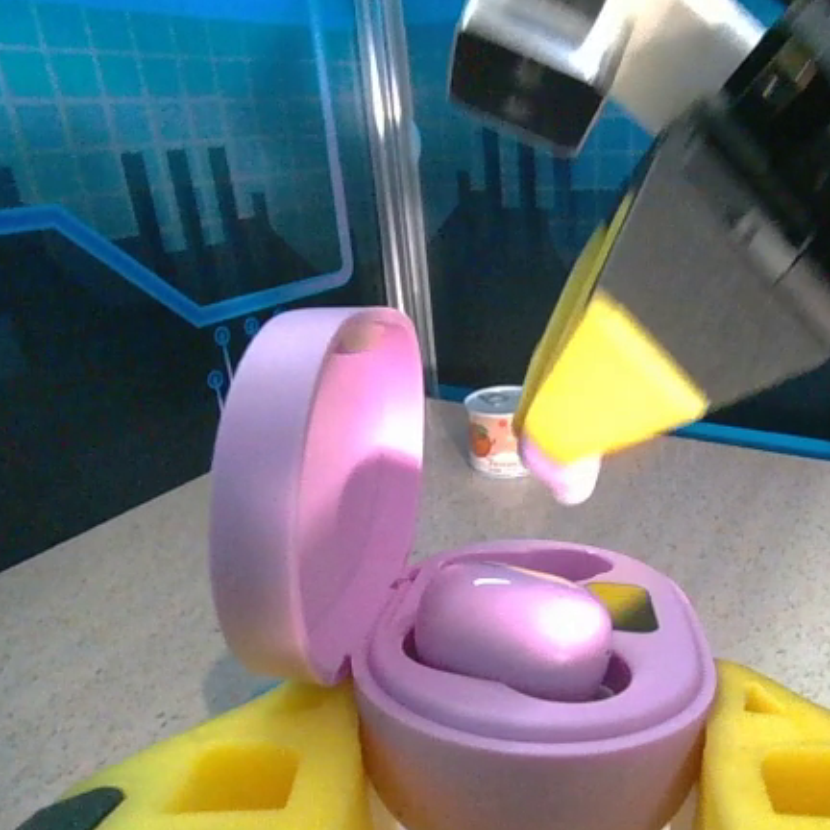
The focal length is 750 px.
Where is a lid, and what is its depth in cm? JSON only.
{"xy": [321, 490], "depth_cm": 8.8}
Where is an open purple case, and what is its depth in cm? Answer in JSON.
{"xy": [527, 721], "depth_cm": 6.5}
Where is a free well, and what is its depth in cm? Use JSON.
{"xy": [575, 561], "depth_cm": 10.4}
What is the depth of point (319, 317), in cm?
7.6
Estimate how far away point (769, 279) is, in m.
0.16
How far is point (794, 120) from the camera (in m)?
0.17
